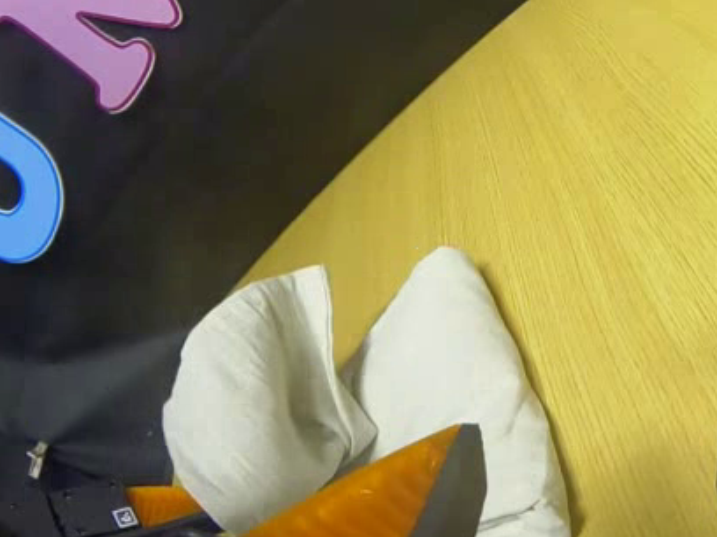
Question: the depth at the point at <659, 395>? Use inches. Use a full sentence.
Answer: The point at <659, 395> lies at roughly 8.7 in from the camera.

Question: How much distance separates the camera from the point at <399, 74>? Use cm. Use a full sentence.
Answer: The z-distance from the camera to the point at <399, 74> is 71.2 cm.

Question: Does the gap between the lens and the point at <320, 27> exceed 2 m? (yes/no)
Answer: No.

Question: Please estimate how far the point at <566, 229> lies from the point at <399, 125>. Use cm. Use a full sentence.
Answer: The actual distance between the point at <566, 229> and the point at <399, 125> is close to 45.4 cm.

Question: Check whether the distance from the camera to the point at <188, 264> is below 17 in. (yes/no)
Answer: No.

